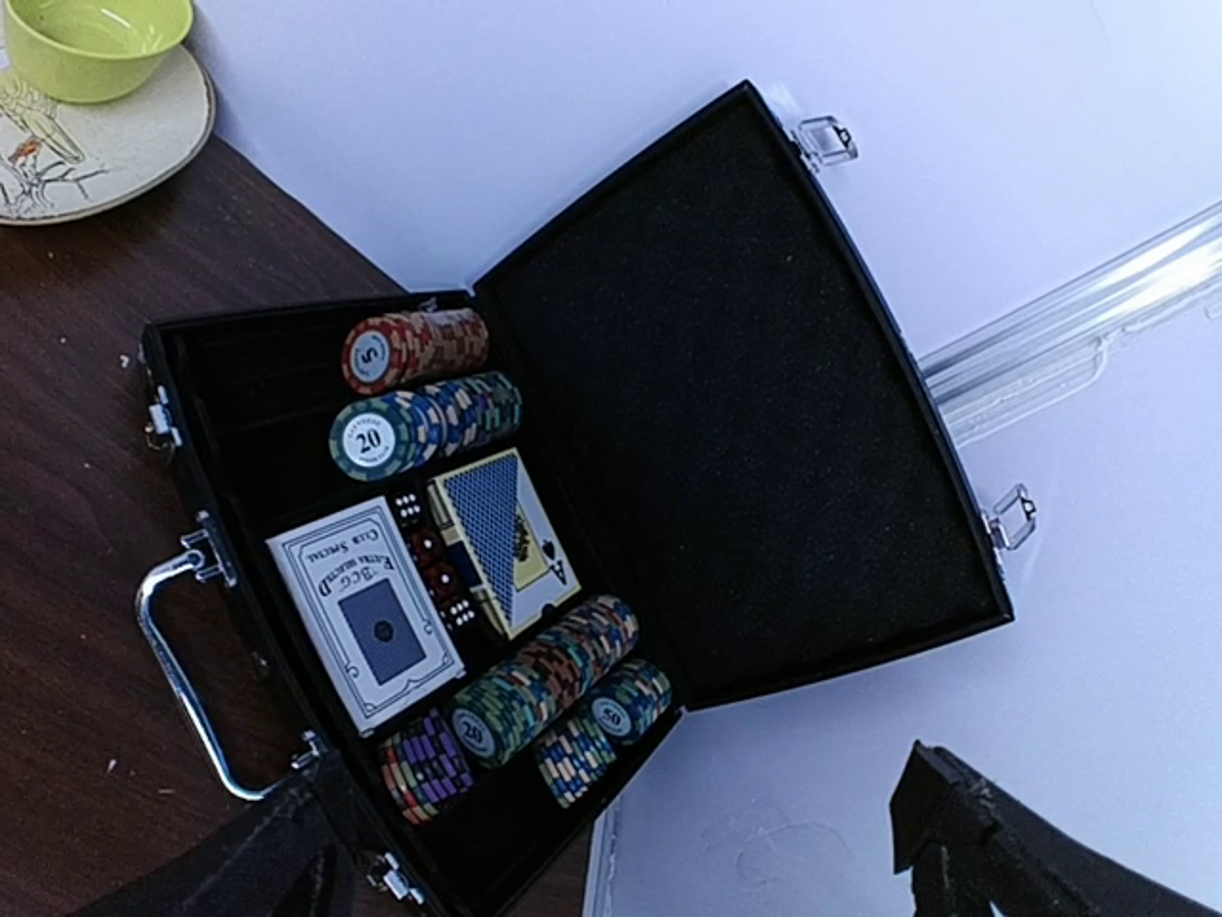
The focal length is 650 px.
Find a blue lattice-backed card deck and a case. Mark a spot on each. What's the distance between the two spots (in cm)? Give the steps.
Blue lattice-backed card deck: pixel (503, 543), depth: about 33.4 cm
Case: pixel (739, 459), depth: about 34.0 cm
Gap across the image: about 13.2 cm
Depth gap = 34.0 - 33.4 = 0.6 cm
Distance = sqrt(gap across the image^2 + depth gap^2) = sqrt(13.2^2 + 0.6^2) = 13.2 cm
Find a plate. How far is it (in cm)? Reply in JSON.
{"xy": [121, 161], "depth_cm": 24.1}
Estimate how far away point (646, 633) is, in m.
0.37
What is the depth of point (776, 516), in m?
0.34
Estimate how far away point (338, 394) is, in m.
0.31
